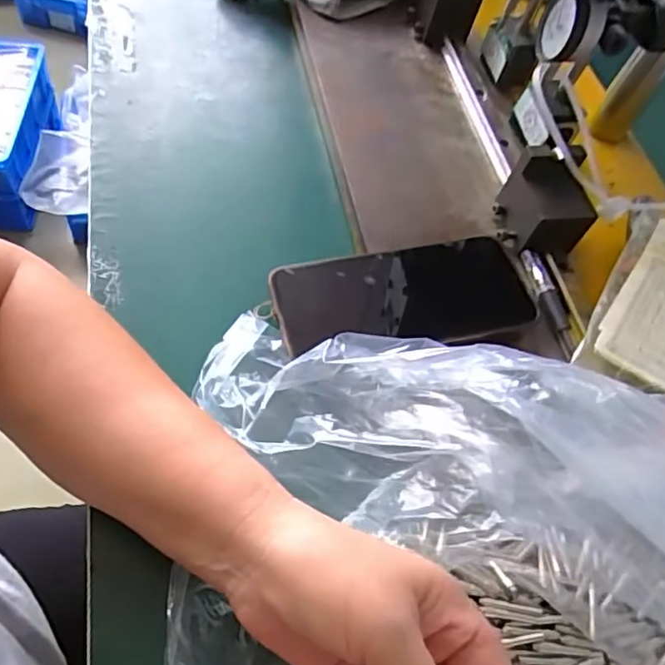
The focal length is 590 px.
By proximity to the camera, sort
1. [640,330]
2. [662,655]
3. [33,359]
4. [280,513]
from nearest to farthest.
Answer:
[280,513] < [33,359] < [662,655] < [640,330]

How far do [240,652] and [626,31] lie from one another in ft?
1.39

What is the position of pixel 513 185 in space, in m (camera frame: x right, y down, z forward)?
(0.119, -0.099, 0.445)

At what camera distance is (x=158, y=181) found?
45.4cm

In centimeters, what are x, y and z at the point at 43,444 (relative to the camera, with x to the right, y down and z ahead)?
(-14.9, 5.7, 27.7)

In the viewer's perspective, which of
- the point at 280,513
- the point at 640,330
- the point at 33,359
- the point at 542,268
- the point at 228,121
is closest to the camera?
the point at 280,513

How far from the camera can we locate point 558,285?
41.7 cm

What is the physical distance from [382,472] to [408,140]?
0.27m

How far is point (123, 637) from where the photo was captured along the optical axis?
269mm

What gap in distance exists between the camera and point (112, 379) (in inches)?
10.98

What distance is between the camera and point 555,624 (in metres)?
0.30

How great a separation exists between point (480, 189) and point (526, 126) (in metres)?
0.08

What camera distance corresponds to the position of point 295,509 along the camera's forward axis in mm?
251

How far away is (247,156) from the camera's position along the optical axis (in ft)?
1.59

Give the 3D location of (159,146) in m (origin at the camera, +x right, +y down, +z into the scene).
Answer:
(-0.144, -0.148, 0.475)

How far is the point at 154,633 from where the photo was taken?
0.27 metres

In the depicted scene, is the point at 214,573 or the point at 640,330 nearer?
the point at 214,573

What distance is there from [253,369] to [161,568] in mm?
132

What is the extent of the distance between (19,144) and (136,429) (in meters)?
1.27

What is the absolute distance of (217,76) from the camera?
1.762 feet

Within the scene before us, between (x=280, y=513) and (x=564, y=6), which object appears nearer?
(x=280, y=513)

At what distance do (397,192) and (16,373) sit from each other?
0.957 ft

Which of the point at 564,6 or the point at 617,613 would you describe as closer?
the point at 617,613
